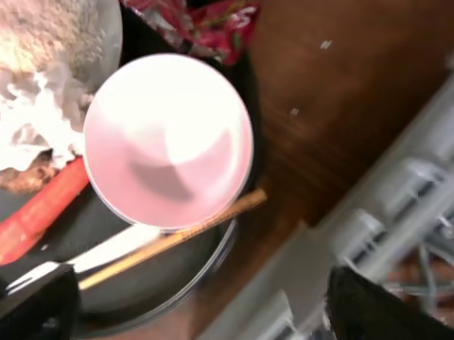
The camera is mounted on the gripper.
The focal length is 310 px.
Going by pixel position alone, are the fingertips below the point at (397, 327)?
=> no
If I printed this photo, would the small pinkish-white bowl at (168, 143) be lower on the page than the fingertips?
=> no
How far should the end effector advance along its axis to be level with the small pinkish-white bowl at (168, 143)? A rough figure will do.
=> 16 cm
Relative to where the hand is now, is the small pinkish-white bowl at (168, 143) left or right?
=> left
